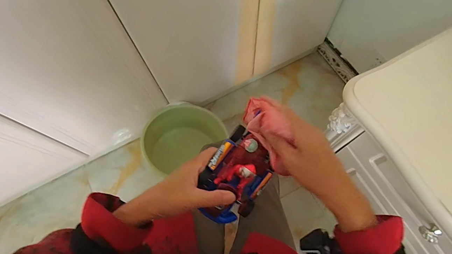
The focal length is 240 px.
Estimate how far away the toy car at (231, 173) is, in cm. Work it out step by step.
Edges: (260, 143), (207, 217)
Actual size ≈ 11.8 cm
Size in the image = √((260 − 207)² + (217 − 143)²) = 91 px
Depth = focal length × actual size ÷ size in the image = 240 × 11.8 ÷ 91 = 31.1 cm
